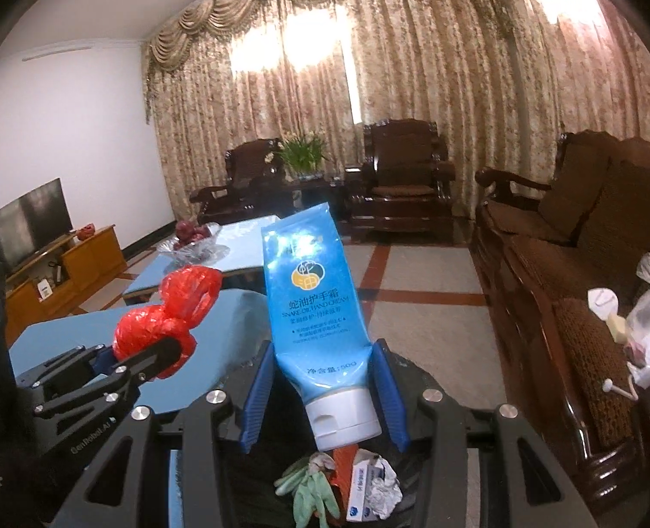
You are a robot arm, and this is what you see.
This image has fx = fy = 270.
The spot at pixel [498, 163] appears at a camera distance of 2.04 metres.
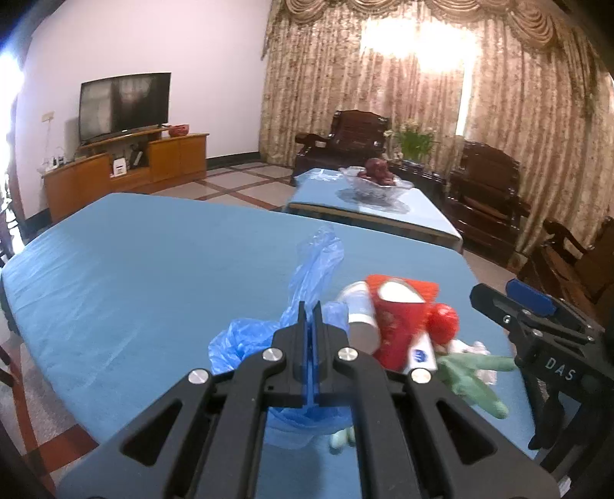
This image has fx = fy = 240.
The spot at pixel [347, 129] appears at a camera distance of 2.57 metres.
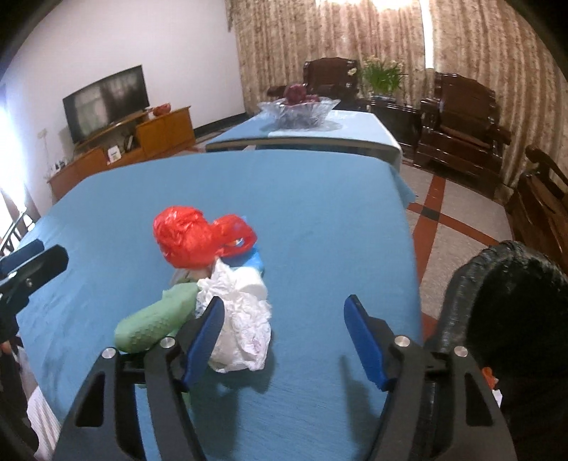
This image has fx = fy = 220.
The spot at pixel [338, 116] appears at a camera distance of 0.76 metres.
